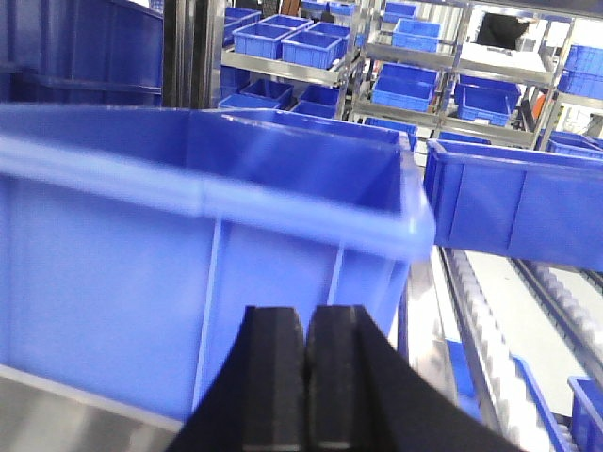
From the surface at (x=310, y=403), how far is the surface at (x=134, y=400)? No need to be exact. 28 cm.
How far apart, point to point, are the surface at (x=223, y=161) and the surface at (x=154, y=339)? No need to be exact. 46 cm.
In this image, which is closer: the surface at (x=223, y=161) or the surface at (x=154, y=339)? The surface at (x=154, y=339).
